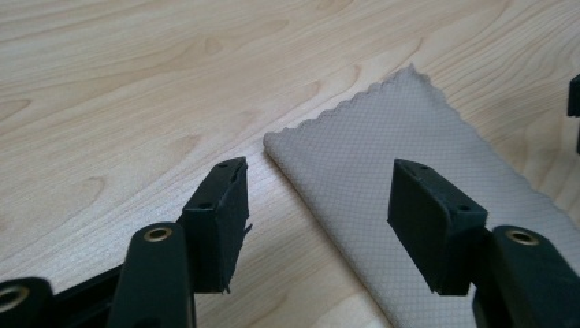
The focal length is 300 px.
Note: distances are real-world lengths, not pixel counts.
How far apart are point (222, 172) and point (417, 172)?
2.16 inches

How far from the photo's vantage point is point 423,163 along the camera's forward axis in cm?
17.4

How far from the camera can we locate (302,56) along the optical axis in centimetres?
19.9

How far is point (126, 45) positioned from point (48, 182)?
94 millimetres

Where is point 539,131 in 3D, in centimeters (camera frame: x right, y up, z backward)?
(16.7, 2.1, -19.6)

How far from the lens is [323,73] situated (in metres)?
0.195

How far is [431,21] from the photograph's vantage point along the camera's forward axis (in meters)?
0.233

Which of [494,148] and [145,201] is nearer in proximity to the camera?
[145,201]

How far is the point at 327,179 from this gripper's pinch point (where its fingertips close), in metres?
0.050

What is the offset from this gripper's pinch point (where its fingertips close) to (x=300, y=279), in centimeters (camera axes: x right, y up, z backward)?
(-0.5, -4.8, -2.6)

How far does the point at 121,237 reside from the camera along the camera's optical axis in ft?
0.446

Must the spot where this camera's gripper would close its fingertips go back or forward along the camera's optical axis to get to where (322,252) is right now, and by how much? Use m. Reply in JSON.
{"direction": "forward", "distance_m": 0.033}

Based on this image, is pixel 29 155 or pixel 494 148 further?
pixel 494 148

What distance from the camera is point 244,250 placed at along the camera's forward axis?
0.140m

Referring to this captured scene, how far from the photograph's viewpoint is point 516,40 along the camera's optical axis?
0.236 m

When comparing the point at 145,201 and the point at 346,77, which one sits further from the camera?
the point at 346,77

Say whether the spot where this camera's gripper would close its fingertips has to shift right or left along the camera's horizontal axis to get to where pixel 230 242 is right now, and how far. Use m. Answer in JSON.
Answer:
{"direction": "left", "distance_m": 0.026}

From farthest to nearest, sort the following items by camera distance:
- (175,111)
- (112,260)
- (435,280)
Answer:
(175,111) → (112,260) → (435,280)

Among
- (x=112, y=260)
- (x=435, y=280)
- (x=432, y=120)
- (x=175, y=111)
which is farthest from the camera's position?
(x=432, y=120)

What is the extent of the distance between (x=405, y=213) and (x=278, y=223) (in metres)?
0.079

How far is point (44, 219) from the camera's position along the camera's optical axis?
0.135 meters

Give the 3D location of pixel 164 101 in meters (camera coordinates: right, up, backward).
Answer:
(-0.071, 0.036, -0.170)

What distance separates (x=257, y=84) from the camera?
0.604 feet

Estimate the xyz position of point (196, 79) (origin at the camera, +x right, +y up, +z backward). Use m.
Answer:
(-0.056, 0.051, -0.180)

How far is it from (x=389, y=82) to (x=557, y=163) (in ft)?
0.384

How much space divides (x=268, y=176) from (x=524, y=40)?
24.2cm

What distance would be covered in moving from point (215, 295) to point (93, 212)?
70 mm
